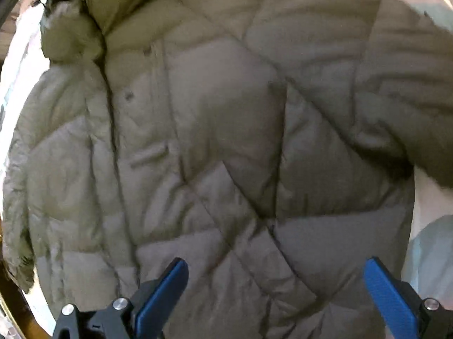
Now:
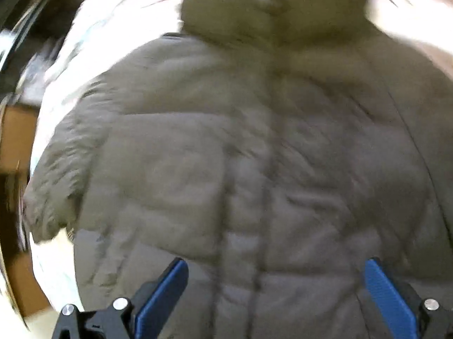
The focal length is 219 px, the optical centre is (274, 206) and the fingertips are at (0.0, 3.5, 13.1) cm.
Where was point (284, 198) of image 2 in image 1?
[126, 166]
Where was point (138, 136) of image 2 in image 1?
[40, 164]
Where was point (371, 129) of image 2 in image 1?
[183, 58]
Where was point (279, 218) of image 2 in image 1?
[126, 186]
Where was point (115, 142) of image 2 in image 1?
[31, 176]
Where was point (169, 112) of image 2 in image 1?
[50, 134]
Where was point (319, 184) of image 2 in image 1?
[150, 137]
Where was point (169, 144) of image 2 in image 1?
[54, 160]
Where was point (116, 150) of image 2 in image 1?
[33, 183]
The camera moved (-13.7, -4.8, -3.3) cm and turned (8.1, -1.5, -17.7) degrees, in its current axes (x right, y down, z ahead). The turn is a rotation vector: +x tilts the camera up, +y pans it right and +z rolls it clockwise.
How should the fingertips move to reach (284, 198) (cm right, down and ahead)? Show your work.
Same point in image 1: (126, 166)
Lens distortion: too large to triangulate
Estimated depth ≈ 22.1 cm
Right of the camera = (x - centre x) · depth / focal length = (284 - 274) · 22.1 / 219 = 1.0 cm
Down from the camera = (y - centre y) · depth / focal length = (198 - 206) · 22.1 / 219 = -0.8 cm
Offset = (right, down, depth) - fingertips = (1.0, -0.8, 22.1) - (0.0, 3.5, 13.1) = (1.0, -4.3, 9.0) cm
Between the fingers? no
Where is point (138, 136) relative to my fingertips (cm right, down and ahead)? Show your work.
Same point in image 1: (40, 164)
Lens distortion: too large to triangulate
Estimated depth ≈ 22.1 cm
Right of the camera ≈ -16.7 cm
Down from the camera ≈ -8.6 cm
Offset = (right, down, depth) - fingertips = (-16.7, -8.6, 22.1) - (0.0, 3.5, 13.1) = (-16.7, -12.1, 9.0) cm
Between the fingers? no
